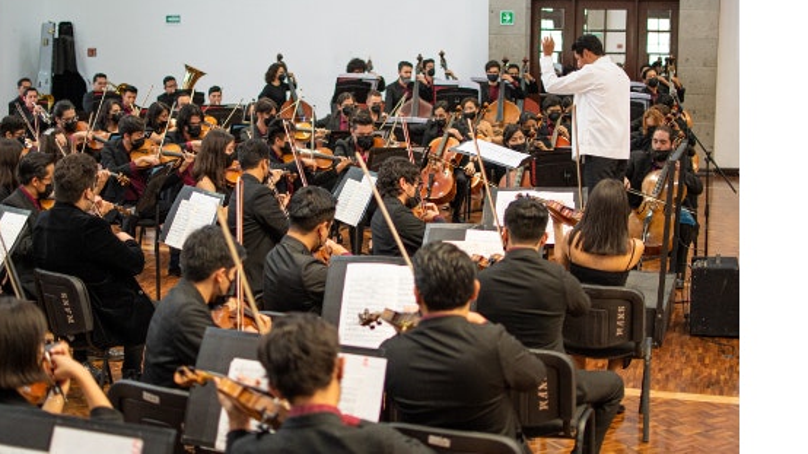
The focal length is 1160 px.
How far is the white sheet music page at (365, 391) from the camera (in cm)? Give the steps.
Edge pixels: (362, 354), (362, 419)
Actual size ≈ 18.9 cm
Size in pixels = 419 − 354 = 65 px
Distance from the camera = focal length × actual size ÷ size in pixels = 1160 × 18.9 ÷ 65 = 337.3 cm
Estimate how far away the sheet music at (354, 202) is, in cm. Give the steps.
Edge pixels: (365, 176), (345, 224)
Actual size ≈ 29.4 cm
Size in pixels = √((365 − 345)² + (224 − 176)²) = 52 px
Distance from the camera = focal length × actual size ÷ size in pixels = 1160 × 29.4 ÷ 52 = 655.8 cm
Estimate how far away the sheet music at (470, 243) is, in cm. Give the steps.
Edge pixels: (443, 241), (503, 245)
Actual size ≈ 26.7 cm
Size in pixels = √((503 − 443)² + (245 − 241)²) = 60 px
Distance from the camera = focal length × actual size ÷ size in pixels = 1160 × 26.7 ÷ 60 = 516.2 cm
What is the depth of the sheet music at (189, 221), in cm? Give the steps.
Edge pixels: (199, 189), (178, 249)
Actual size ≈ 32.7 cm
Size in pixels = √((199 − 178)² + (249 − 189)²) = 64 px
Distance from the camera = focal length × actual size ÷ size in pixels = 1160 × 32.7 ÷ 64 = 592.7 cm
